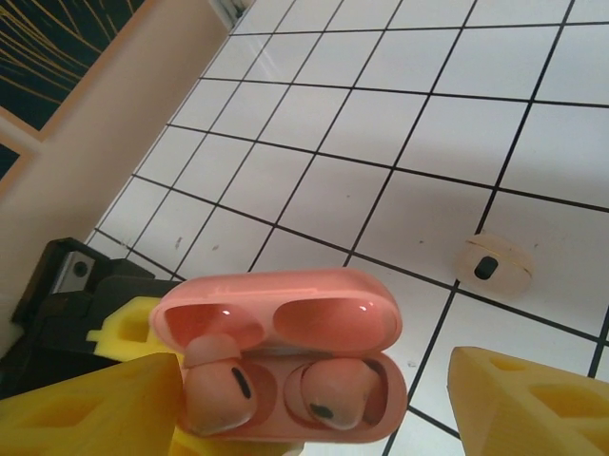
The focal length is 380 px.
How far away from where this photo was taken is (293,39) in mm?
569

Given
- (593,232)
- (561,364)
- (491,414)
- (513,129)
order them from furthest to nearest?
(513,129)
(593,232)
(561,364)
(491,414)

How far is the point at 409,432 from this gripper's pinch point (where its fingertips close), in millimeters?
228

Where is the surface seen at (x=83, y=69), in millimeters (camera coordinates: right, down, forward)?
(-337, -247, 567)

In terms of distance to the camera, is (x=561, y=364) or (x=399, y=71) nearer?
(x=561, y=364)

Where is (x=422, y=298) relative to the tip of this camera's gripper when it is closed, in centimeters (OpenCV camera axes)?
(9.7, 2.2, 22.2)

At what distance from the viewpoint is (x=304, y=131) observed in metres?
0.468

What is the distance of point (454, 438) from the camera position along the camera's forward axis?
0.862ft

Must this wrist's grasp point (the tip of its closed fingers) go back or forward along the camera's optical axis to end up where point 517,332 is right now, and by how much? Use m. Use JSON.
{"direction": "forward", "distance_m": 0.182}

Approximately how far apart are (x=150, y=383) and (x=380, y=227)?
30.6cm

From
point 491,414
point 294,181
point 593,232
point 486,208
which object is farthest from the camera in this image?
point 294,181

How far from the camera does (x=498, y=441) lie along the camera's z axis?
7.0 cm

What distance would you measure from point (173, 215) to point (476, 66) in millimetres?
405

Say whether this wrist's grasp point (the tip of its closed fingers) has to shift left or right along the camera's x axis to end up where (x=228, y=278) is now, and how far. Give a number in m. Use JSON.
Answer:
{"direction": "left", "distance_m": 0.020}

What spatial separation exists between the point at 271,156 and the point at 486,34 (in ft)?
0.918

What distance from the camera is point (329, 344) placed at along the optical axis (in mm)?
89

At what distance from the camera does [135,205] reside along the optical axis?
21.69 inches

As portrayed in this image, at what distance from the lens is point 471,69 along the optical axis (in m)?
0.401

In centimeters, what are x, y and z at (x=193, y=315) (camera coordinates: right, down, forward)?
(-2.7, 2.1, 9.2)

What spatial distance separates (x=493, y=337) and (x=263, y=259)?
230mm

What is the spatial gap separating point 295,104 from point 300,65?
0.250 feet

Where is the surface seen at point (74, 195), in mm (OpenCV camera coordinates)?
(-369, -59, 599)

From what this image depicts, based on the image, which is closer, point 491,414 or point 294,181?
point 491,414

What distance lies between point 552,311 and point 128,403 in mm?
296

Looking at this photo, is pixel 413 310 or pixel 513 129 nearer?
pixel 413 310

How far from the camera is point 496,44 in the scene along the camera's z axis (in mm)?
401

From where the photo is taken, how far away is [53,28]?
1.728ft
